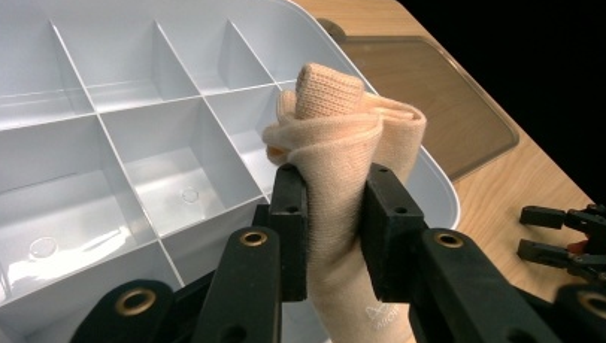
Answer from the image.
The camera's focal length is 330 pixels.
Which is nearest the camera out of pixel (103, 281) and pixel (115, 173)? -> pixel (103, 281)
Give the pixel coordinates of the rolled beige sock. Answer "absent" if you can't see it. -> (342, 148)
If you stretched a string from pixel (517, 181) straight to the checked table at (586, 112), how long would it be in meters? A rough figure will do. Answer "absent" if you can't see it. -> absent
